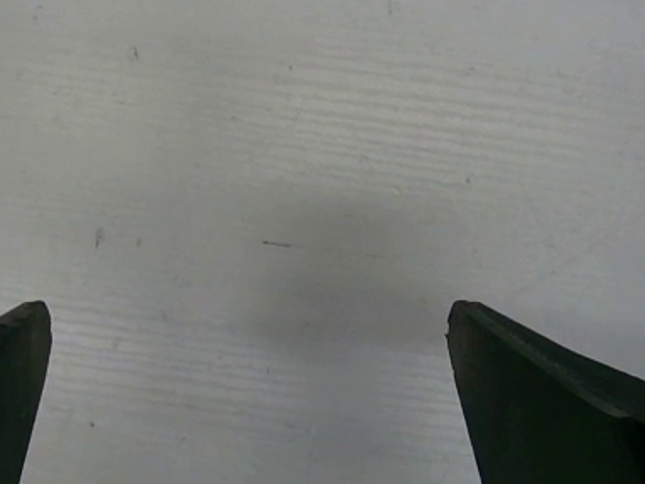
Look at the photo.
What's the z-distance of the point at (414, 144) from the camera?
21.7cm
The point at (460, 329) is how far from the camera?
14.7cm
Between the point at (414, 144) and the point at (102, 366), what's the distance?
13.1cm
At what distance from the camera does the point at (102, 366) appear?
22.8cm
